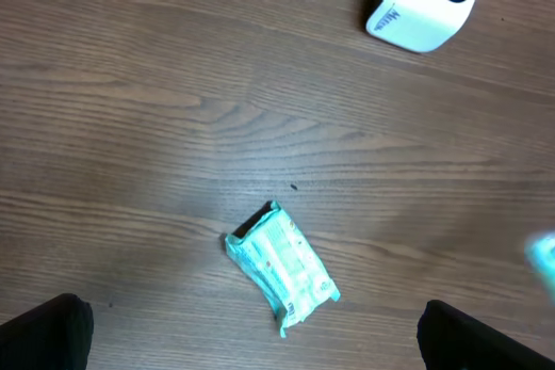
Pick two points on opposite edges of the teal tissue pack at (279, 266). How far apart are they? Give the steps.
Physical size ≈ 6.6 cm
Edges: (255, 283), (310, 246)
Apparent size = √((310 − 255)² + (283 − 246)²) = 66 px
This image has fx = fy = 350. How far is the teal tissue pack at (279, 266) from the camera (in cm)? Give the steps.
Distance = focal length × physical size ÷ apparent size = 350 × 6.6 ÷ 66 = 35.0 cm
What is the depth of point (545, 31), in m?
0.444
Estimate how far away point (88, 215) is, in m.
0.333
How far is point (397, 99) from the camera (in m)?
0.400
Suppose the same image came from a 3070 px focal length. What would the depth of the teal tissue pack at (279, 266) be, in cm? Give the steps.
Distance = focal length × physical size ÷ apparent size = 3070 × 6.6 ÷ 66 = 307.0 cm
